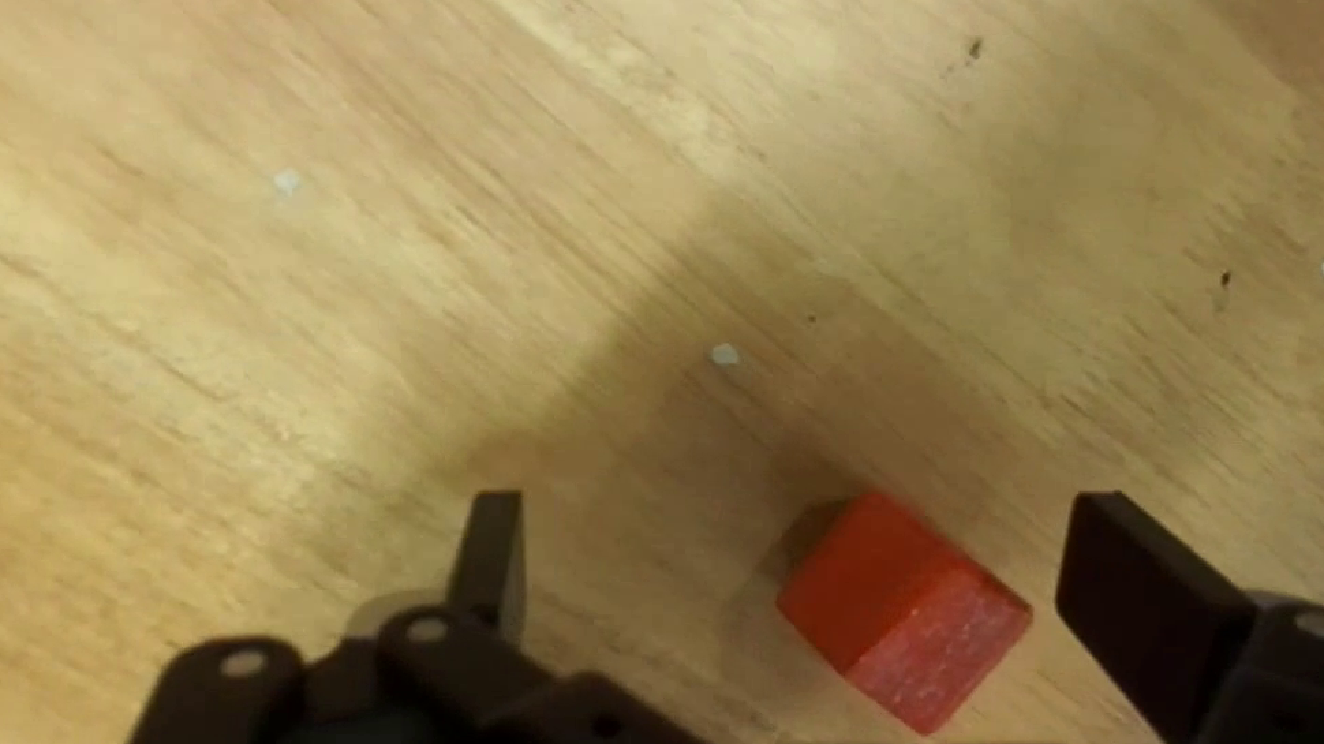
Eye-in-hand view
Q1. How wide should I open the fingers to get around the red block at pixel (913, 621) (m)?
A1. ~0.034 m

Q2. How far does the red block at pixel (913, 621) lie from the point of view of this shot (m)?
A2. ~0.162 m

